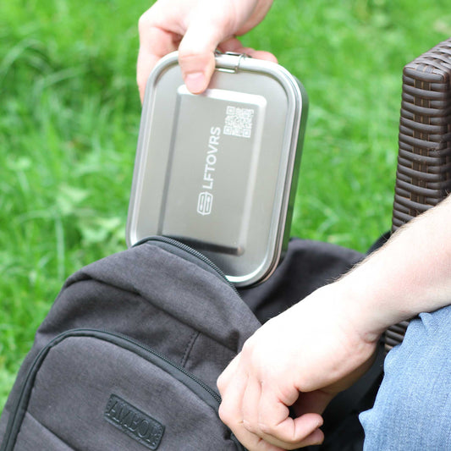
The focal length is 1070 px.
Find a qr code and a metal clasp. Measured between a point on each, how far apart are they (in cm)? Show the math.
Qr code: pixel (239, 122), depth ≈ 91.5 cm
Metal clasp: pixel (233, 55), depth ≈ 93.0 cm
Gap across the image ≈ 6.0 cm
Depth gap = 93.0 - 91.5 = 1.5 cm
Total distance = sqrt(gap across the image^2 + depth gap^2) = sqrt(6.0^2 + 1.5^2) = 6.2 cm
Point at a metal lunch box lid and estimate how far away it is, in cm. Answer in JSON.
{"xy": [221, 162], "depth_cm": 92.3}
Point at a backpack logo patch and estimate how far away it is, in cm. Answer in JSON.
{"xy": [134, 422], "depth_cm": 83.7}
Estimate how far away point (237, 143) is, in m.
0.916
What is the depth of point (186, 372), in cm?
83.8
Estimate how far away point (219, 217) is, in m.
0.925
